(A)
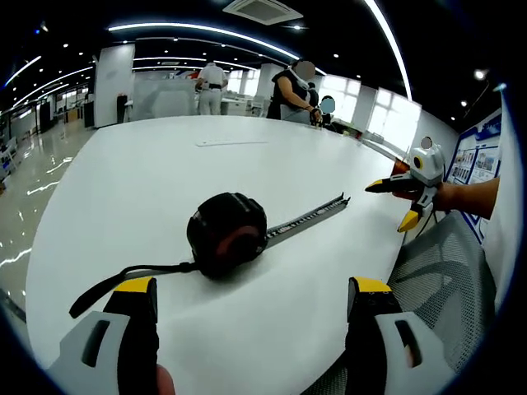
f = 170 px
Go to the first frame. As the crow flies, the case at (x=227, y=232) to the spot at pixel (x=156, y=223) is 15.7 cm.
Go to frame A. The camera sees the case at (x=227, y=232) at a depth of 15.1 cm.
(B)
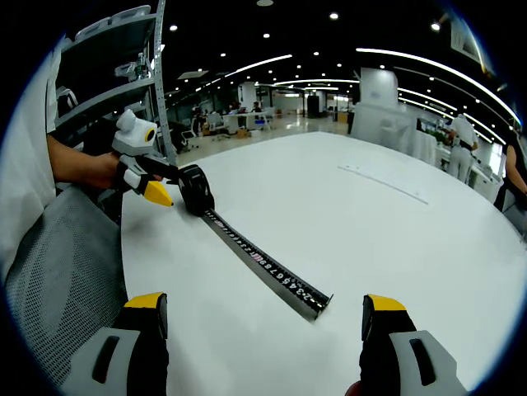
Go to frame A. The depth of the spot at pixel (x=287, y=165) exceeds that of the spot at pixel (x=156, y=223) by 29.3 cm.
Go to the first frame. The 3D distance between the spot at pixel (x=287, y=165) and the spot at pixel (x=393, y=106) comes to 596.5 cm.
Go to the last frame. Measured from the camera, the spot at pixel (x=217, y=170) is 49.4 cm away.
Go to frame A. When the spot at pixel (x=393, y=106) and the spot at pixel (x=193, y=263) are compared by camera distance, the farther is the spot at pixel (x=393, y=106).
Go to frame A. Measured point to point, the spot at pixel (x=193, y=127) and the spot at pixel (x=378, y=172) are 99.0 cm apart.
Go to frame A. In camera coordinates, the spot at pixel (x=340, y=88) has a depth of 479.8 cm.
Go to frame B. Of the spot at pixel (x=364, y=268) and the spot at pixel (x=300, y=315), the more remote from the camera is the spot at pixel (x=364, y=268).
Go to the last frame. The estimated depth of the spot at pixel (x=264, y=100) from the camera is 510.8 cm.
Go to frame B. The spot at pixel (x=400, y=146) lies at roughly 81.4 cm from the camera.
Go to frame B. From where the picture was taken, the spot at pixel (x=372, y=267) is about 18.9 cm away.
